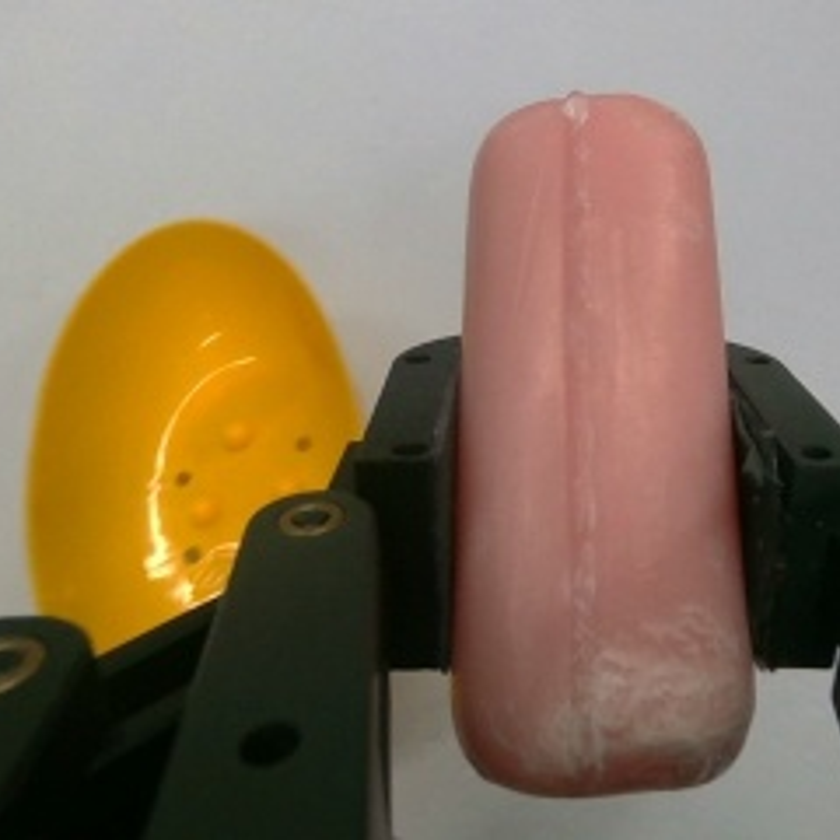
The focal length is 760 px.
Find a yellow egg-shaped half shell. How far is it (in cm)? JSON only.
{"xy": [194, 428], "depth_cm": 19.7}
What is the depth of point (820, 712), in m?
0.202
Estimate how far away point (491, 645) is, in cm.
8.1
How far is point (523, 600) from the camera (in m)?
0.081
